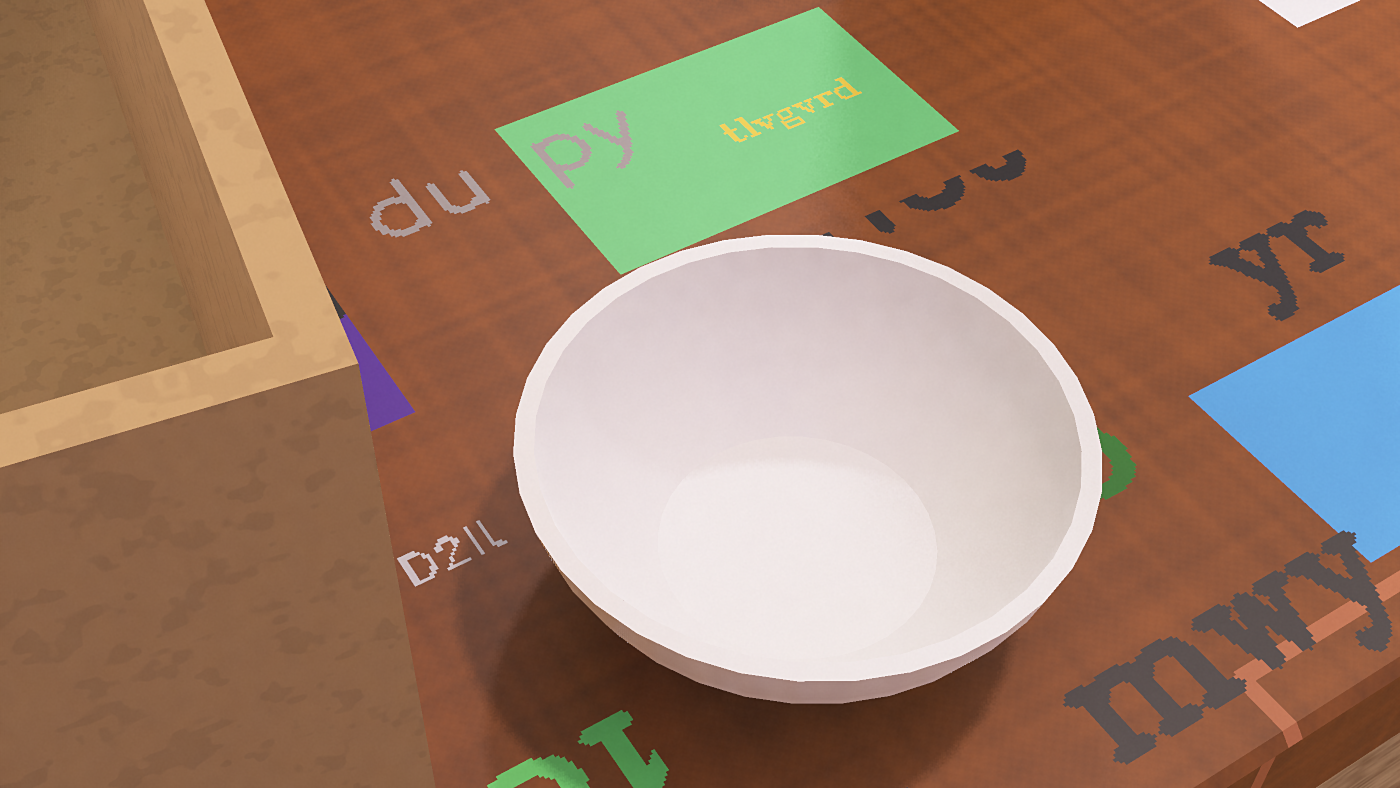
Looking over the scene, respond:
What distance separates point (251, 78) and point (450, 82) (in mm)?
41

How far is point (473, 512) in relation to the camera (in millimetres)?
293

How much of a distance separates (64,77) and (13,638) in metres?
0.233

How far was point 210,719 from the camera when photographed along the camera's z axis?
17.7cm

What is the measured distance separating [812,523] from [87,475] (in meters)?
0.157

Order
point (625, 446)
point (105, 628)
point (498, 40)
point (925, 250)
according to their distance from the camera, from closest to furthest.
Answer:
1. point (105, 628)
2. point (625, 446)
3. point (925, 250)
4. point (498, 40)

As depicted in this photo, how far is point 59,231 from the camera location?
33.3 cm

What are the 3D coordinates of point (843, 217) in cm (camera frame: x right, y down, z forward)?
(2.7, -3.4, 34.3)

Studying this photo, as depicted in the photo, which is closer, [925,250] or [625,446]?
[625,446]

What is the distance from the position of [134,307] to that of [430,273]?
5.3cm

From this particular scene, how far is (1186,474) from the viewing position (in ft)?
0.989

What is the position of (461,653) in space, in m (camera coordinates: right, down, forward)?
(-0.037, 0.040, 0.275)

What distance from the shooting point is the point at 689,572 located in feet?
0.922

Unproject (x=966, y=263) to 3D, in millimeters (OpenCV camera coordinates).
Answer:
(50, -24, 335)

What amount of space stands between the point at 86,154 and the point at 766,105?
13.4 cm

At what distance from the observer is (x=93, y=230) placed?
33.3 centimetres

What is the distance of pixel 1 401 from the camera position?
0.304 m

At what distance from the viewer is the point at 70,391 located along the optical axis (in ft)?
1.003

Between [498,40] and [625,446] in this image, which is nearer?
[625,446]

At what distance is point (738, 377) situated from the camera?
30.0cm

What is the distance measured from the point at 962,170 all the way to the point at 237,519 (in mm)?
222

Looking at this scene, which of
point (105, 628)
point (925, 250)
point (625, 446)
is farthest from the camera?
point (925, 250)
